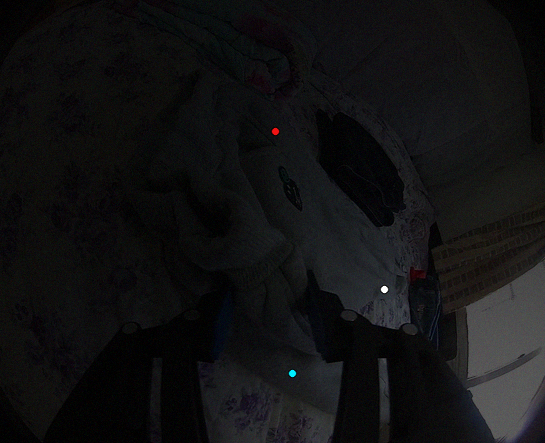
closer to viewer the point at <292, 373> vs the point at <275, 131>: the point at <292, 373>
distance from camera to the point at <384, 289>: 0.36 meters
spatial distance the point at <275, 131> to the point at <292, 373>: 0.23 meters
